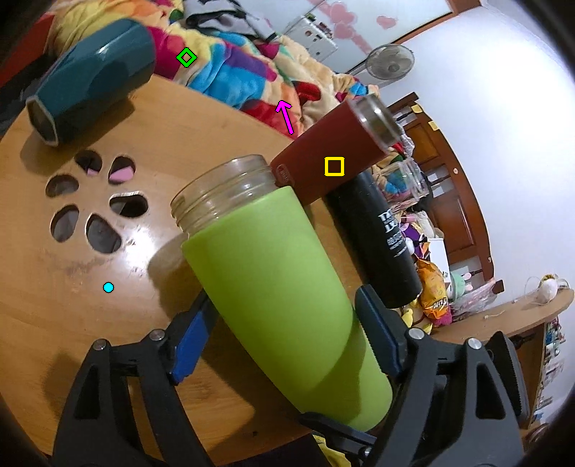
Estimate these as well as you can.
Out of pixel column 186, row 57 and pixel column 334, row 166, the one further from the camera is pixel column 186, row 57.
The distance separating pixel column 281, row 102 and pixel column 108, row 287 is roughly 46.3 cm.
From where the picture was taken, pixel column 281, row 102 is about 42.0 cm away.
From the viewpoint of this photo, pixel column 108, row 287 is 8.9 cm away.
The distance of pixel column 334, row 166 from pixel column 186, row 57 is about 34.1 cm.
